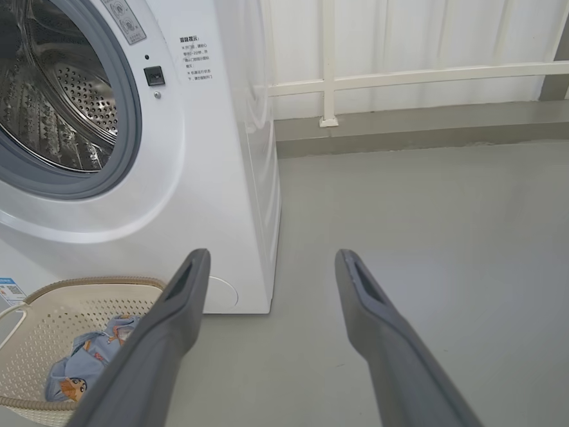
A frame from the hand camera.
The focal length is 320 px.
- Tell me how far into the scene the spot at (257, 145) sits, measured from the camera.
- 52.1cm
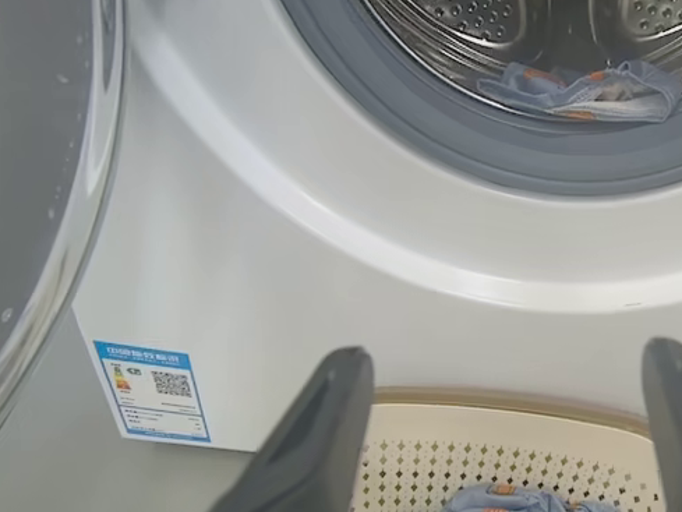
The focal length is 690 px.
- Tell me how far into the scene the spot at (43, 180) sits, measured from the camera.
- 28.6cm
